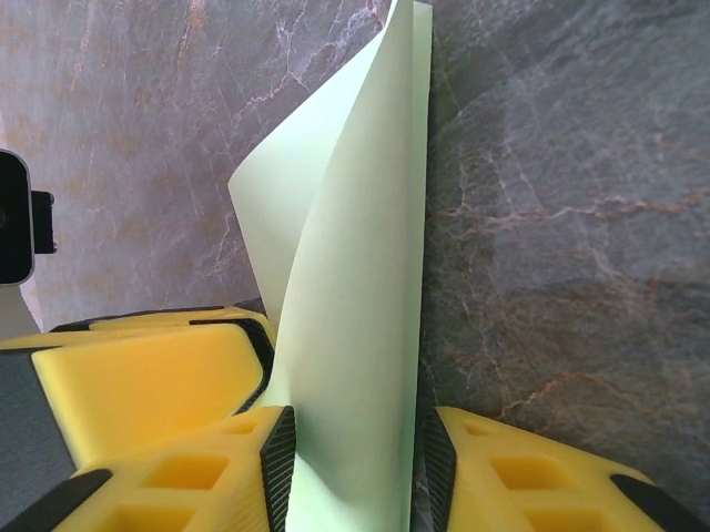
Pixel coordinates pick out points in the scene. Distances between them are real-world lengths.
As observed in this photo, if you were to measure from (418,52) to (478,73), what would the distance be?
1.3cm

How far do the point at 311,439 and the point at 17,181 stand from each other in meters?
0.128

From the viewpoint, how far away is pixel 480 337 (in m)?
0.085

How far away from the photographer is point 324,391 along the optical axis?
8.6 centimetres

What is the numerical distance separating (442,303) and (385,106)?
40 mm

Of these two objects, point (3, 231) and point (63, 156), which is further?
point (63, 156)

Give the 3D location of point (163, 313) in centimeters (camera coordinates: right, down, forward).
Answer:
(-6.3, 1.6, 13.9)

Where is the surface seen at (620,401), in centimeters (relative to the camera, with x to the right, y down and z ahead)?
(4.1, 2.2, 6.8)

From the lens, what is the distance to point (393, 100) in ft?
0.251

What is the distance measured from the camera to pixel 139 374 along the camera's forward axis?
0.086 meters

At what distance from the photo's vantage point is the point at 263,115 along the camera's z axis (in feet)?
0.413

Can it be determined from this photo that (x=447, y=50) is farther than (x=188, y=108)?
No

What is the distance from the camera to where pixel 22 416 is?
3.21 inches

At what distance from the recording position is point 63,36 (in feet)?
0.882

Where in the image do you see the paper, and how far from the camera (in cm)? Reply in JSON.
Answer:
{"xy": [355, 334], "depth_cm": 8.0}

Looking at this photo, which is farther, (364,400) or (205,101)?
(205,101)

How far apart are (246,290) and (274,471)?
0.080 m

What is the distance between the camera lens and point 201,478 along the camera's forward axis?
71 millimetres
